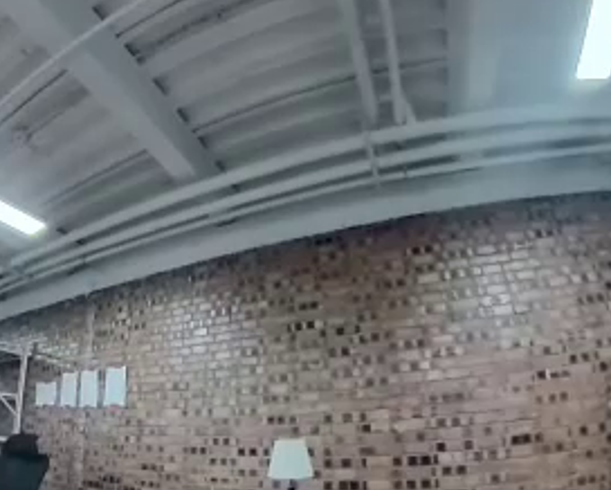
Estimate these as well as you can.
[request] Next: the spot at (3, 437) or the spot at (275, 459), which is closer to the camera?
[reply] the spot at (275, 459)
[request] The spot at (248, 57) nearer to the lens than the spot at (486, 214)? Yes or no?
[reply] yes
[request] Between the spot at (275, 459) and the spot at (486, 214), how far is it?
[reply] about 1.8 metres
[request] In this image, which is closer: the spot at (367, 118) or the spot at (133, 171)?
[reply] the spot at (367, 118)
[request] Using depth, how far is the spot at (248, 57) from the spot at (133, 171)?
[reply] about 1.1 metres
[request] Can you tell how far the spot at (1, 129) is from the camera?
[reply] about 1.6 metres
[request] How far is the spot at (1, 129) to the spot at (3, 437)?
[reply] about 2.4 metres
